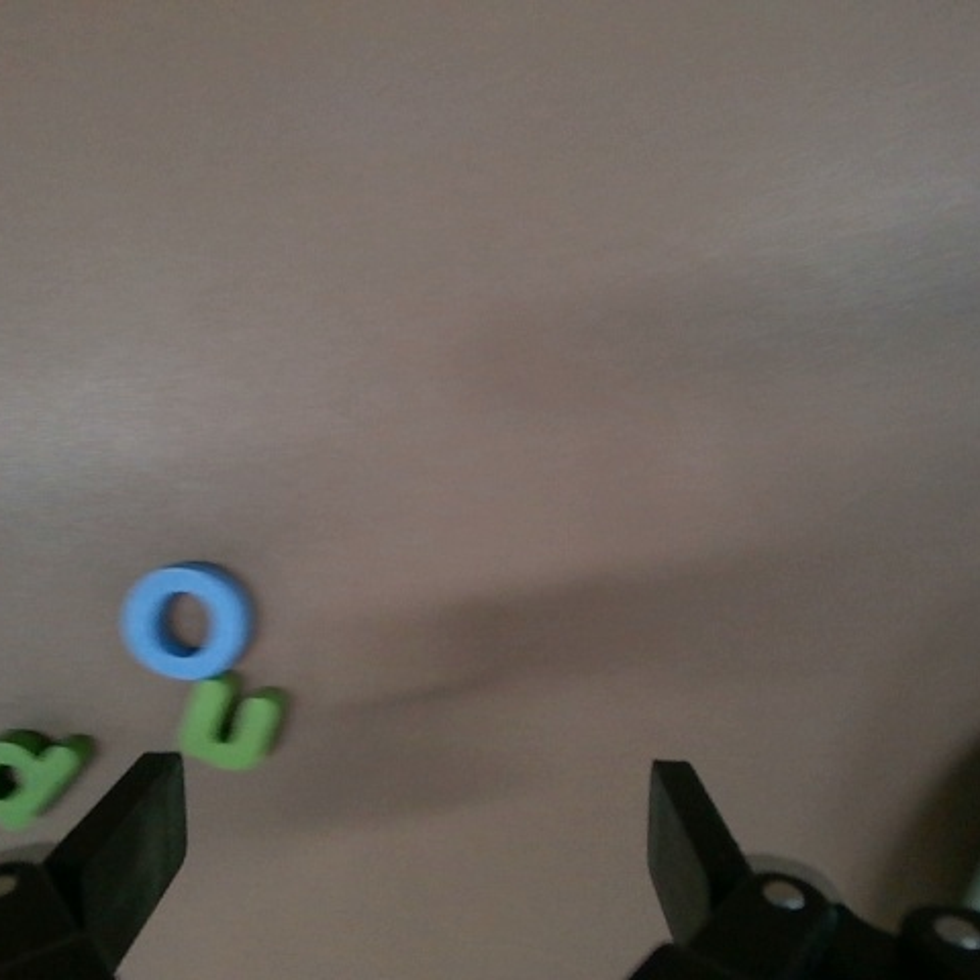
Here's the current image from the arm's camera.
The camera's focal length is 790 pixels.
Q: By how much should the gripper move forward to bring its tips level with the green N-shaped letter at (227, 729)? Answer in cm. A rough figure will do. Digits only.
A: 6
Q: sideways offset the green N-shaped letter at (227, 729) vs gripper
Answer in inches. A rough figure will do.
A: 2 to the left
